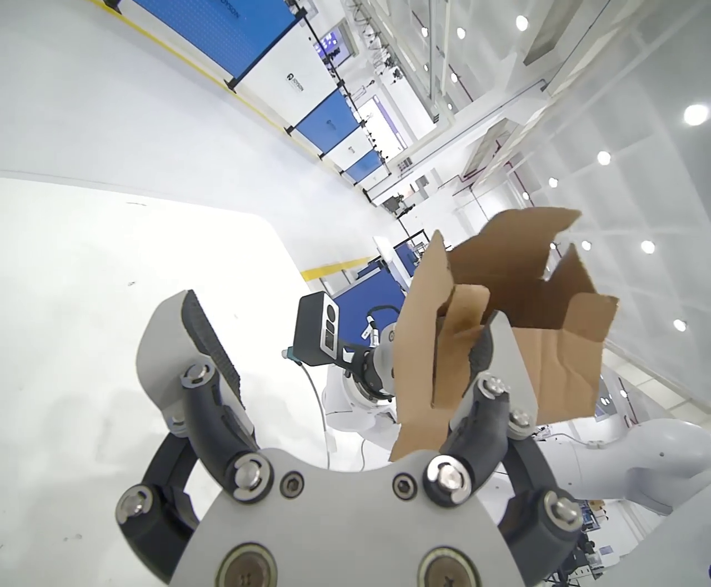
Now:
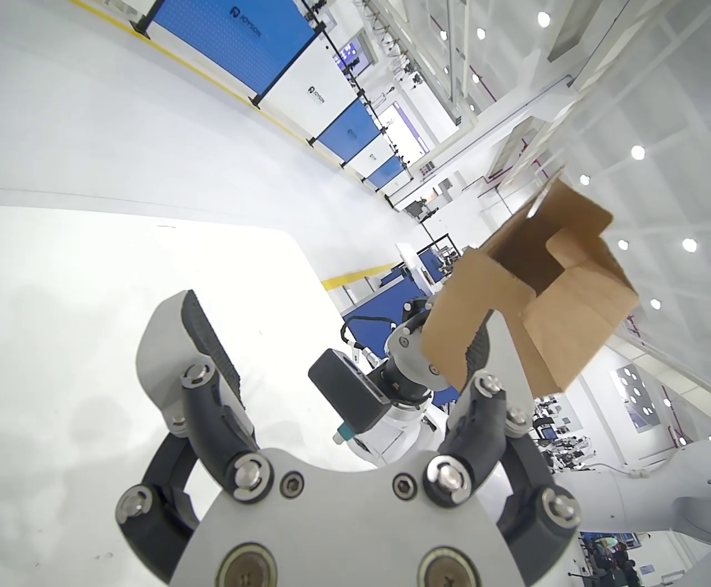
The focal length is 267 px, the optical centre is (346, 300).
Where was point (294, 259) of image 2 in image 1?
[273, 247]
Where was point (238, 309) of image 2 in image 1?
[215, 295]
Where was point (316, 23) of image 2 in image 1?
[297, 9]
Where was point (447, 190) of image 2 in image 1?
[423, 187]
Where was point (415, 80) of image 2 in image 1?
[395, 75]
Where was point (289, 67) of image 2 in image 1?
[268, 52]
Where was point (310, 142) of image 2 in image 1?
[288, 131]
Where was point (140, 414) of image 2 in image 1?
[113, 399]
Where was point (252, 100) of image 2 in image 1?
[228, 83]
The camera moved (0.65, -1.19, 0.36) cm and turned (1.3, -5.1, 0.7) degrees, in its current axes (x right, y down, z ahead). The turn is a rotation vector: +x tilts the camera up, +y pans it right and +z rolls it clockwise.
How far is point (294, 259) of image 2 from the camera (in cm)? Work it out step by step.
Same point in image 1: (273, 247)
Lens distortion: small
With the camera's turn undone = (273, 247) rotated by (-1.3, 5.1, -0.7) degrees = (298, 255)
Disparity in x = 298 - 294 = 4 px, too small to triangulate
Estimated depth ≈ 67.8 cm
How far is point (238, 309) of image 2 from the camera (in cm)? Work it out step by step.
Same point in image 1: (215, 295)
Lens distortion: small
With the camera's turn undone = (215, 295) rotated by (-1.3, 5.1, -0.7) degrees = (243, 303)
Disparity in y = 303 - 309 = -6 px, too small to triangulate
Estimated depth ≈ 44.9 cm
